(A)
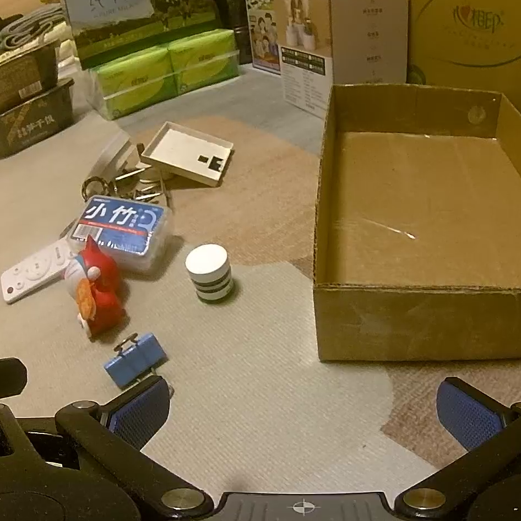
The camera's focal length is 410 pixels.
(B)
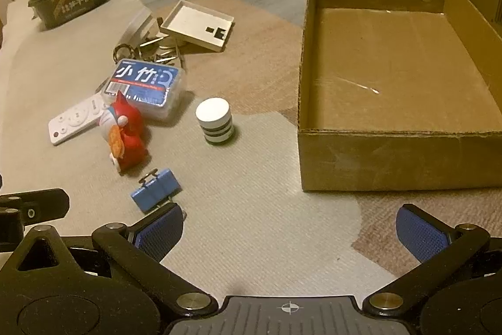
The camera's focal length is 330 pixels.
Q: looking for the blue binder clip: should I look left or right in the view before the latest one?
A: left
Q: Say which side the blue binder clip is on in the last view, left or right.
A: left
